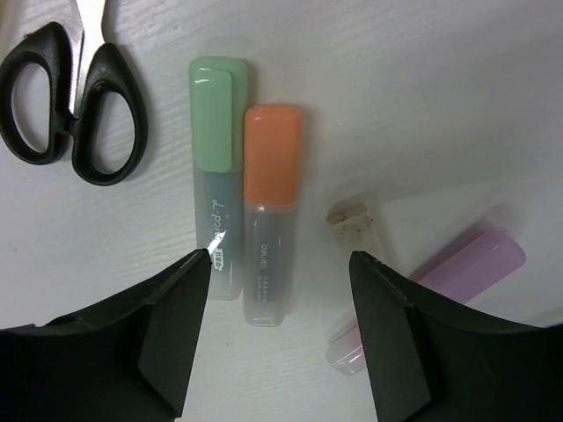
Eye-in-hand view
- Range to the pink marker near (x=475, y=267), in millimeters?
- It's roughly 165 millimeters from the lens.
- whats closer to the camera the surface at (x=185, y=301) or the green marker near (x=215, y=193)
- The surface at (x=185, y=301) is closer to the camera.
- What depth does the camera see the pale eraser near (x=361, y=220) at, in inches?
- The camera is 6.3 inches from the pale eraser near (x=361, y=220).
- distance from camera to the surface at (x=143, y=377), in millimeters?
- I'd say 81 millimeters.
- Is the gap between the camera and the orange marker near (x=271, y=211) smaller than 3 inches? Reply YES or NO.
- NO
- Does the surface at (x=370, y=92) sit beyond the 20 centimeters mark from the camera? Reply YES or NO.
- NO
